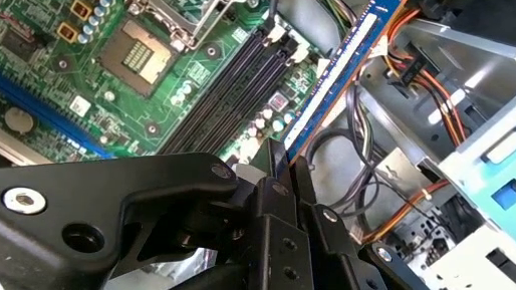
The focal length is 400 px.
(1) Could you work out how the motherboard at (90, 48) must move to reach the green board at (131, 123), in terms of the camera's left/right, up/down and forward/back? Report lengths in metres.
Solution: right: 0.020 m, down: 0.049 m and forward: 0.025 m
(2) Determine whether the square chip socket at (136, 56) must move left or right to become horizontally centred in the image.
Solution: right
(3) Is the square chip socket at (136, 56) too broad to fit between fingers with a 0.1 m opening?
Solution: nope
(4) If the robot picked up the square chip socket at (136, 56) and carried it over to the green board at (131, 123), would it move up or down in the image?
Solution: down
